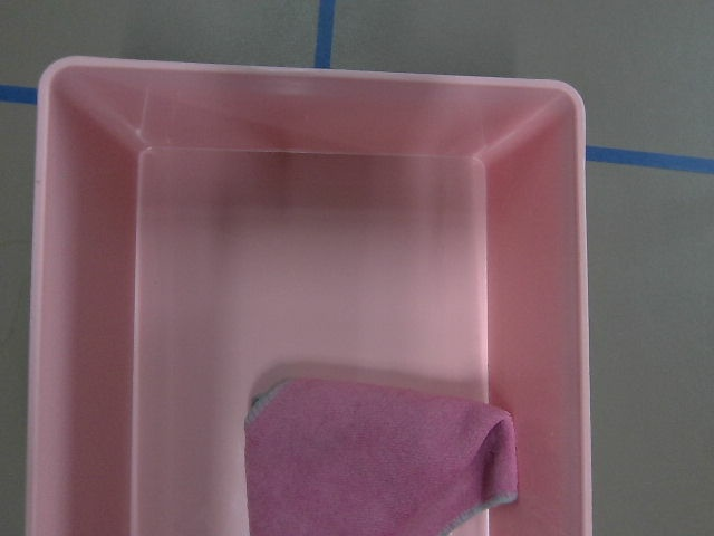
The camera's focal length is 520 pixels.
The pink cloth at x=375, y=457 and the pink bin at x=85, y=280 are 19 centimetres apart.
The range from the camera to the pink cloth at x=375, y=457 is 31 centimetres.
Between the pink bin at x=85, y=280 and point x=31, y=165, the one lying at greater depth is point x=31, y=165.
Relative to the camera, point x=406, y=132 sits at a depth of 30 centimetres.
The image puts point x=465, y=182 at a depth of 34 centimetres.
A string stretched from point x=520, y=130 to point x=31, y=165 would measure 29 centimetres.
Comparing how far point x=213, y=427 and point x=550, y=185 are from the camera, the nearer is point x=550, y=185.
